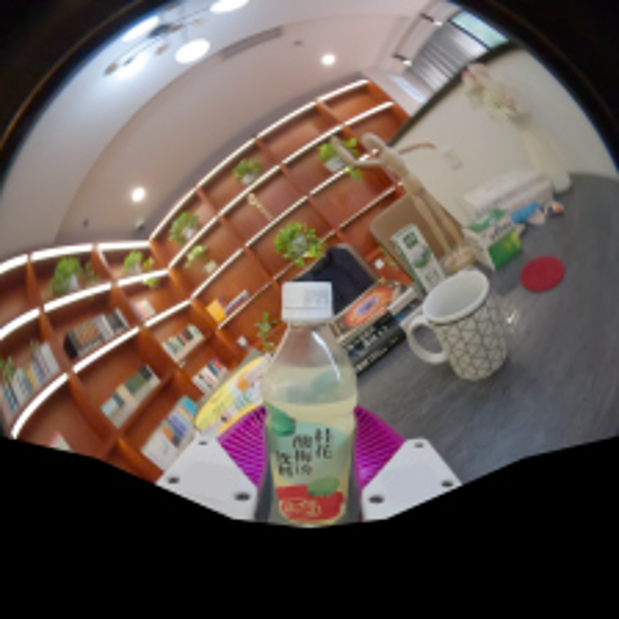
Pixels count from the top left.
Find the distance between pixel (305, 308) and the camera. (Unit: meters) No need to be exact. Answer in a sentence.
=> Seen from the camera, pixel (305, 308) lies at a depth of 0.11 meters.
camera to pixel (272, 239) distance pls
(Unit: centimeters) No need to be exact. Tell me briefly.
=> Pixel (272, 239) lies at roughly 238 centimeters from the camera.
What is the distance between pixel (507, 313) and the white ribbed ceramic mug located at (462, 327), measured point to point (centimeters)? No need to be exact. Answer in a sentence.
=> In the real scene, pixel (507, 313) and the white ribbed ceramic mug located at (462, 327) are separated by 13 centimeters, point to point.
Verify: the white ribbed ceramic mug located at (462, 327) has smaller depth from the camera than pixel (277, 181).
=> Yes.
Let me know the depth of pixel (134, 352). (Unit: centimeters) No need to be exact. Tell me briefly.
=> The camera sees pixel (134, 352) at a depth of 155 centimeters.
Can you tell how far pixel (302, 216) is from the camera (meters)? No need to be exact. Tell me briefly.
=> The camera sees pixel (302, 216) at a depth of 2.32 meters.
